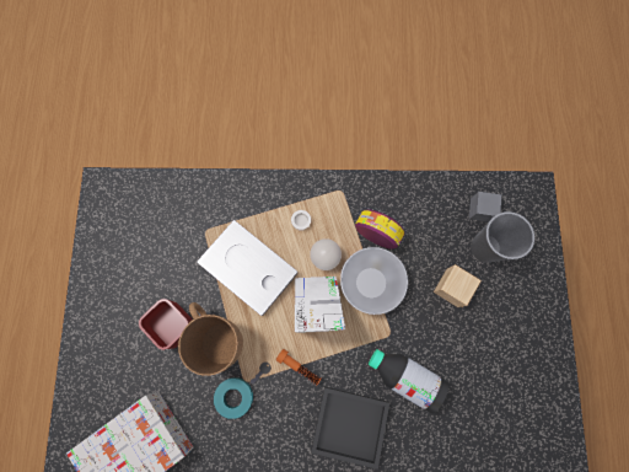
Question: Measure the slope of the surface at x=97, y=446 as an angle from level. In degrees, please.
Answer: 0°

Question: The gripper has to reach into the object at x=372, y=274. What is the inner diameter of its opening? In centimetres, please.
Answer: 11 cm

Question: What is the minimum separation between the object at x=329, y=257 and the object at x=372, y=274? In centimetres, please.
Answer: 1 cm

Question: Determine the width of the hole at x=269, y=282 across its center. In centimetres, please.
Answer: 3 cm

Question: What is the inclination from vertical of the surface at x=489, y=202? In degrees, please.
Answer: 90°

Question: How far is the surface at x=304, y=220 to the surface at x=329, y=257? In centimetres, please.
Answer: 11 cm

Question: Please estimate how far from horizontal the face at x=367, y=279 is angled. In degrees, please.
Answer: 0°

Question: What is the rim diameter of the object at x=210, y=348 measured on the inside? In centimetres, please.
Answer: 9 cm

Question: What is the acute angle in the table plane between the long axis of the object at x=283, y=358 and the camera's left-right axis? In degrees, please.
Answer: 34°

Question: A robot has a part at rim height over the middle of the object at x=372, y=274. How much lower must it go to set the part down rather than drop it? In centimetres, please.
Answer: 4 cm

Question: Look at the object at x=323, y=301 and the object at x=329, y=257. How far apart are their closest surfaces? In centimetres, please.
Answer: 2 cm

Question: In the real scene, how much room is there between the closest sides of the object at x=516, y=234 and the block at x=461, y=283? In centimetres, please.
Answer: 4 cm

